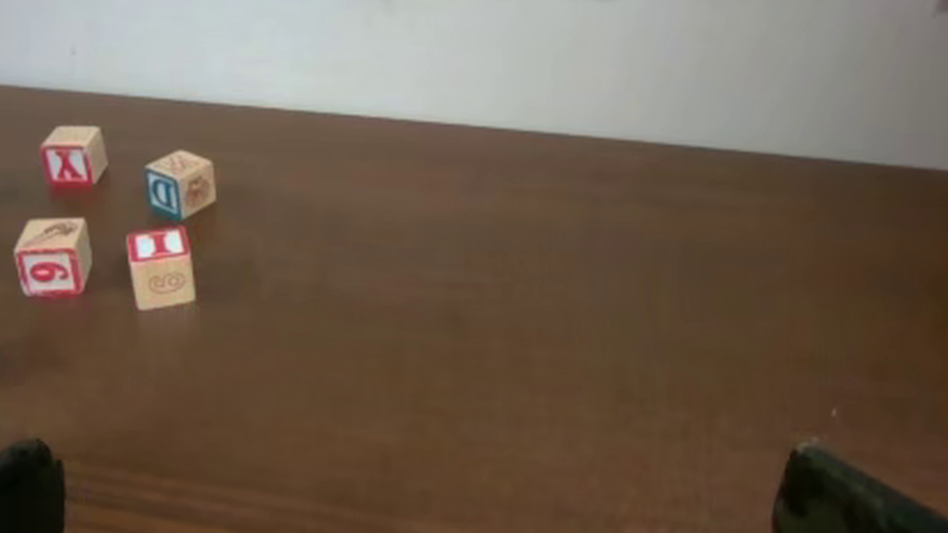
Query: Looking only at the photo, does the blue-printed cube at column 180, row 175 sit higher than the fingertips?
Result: Yes.
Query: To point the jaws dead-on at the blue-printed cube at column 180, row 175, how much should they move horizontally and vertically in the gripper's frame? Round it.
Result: You'd move 15 cm left and 10 cm down.
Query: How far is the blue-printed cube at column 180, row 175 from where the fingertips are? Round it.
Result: It's 40 cm.
